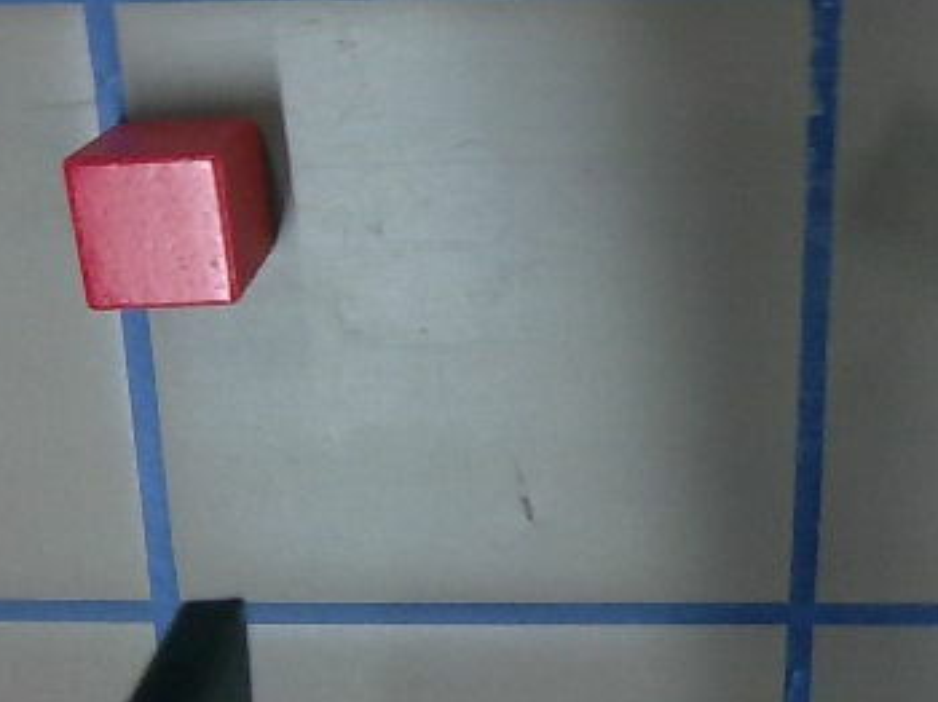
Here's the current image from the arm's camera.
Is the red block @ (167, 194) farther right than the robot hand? No.
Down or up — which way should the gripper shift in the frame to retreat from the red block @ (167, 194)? Down.
